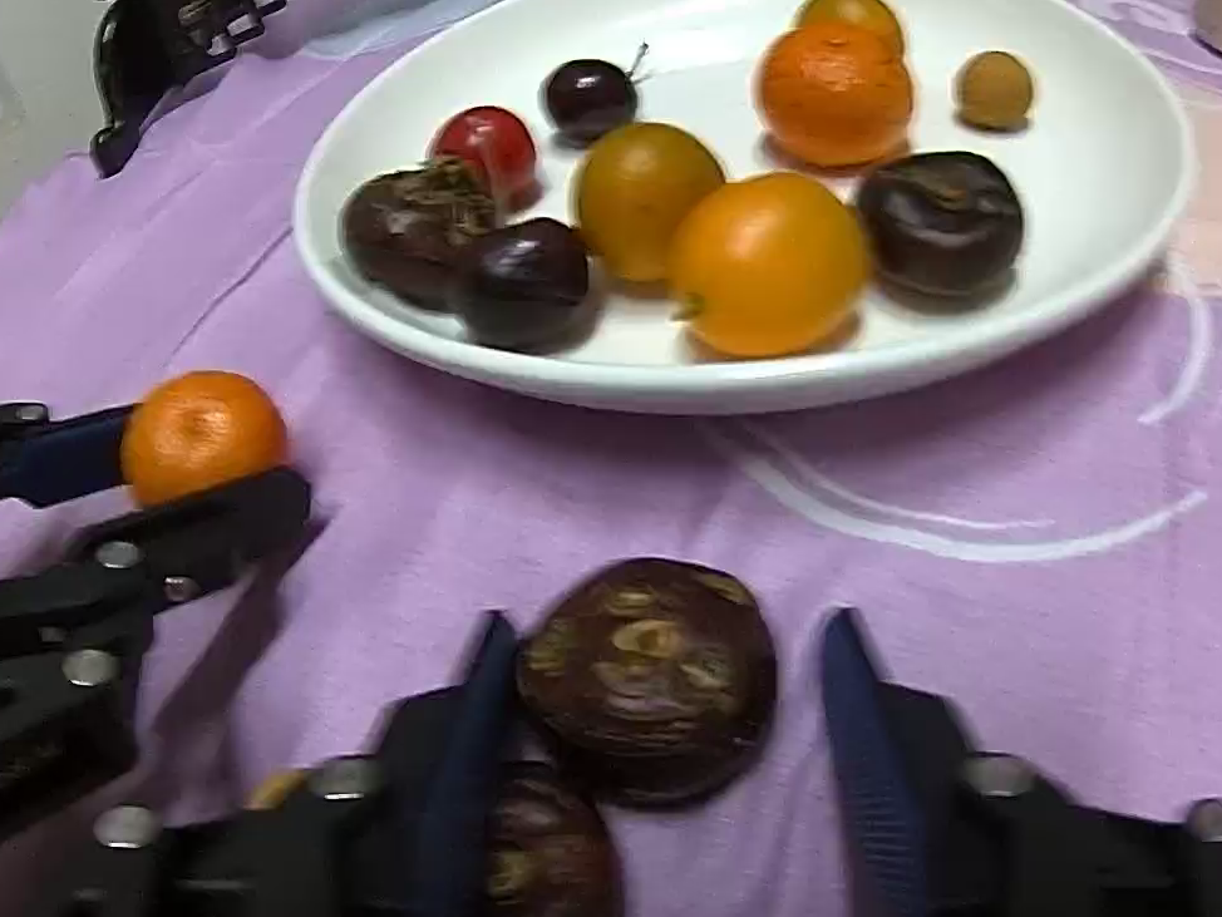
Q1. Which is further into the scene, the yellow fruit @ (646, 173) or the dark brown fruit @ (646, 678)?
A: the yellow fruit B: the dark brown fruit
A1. A: the yellow fruit

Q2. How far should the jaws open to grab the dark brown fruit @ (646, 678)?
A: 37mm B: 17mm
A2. A: 37mm

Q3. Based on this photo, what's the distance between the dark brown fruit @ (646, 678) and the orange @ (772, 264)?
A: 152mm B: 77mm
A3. B: 77mm

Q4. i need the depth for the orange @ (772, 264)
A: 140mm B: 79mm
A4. A: 140mm

